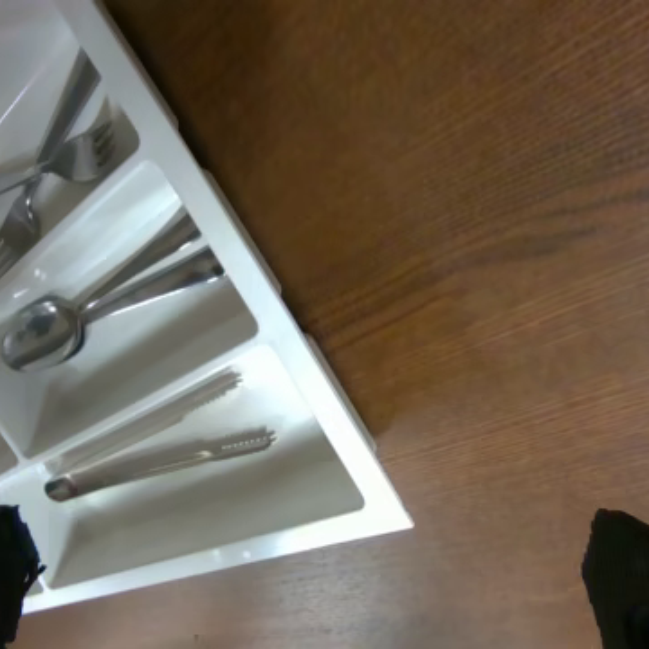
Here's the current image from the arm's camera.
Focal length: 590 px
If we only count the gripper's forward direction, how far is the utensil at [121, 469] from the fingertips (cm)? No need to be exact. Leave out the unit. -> 27
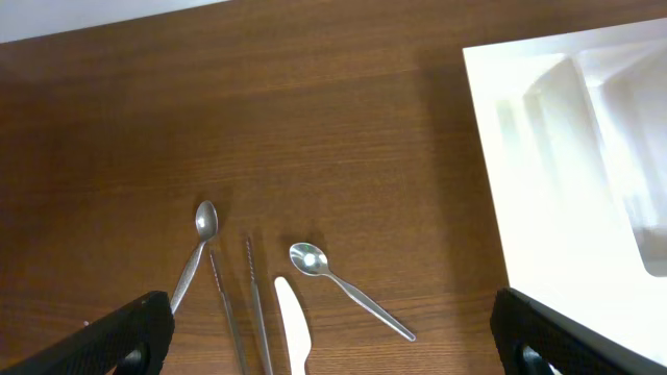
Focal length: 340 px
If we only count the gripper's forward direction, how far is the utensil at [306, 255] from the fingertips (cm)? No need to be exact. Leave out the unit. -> 20
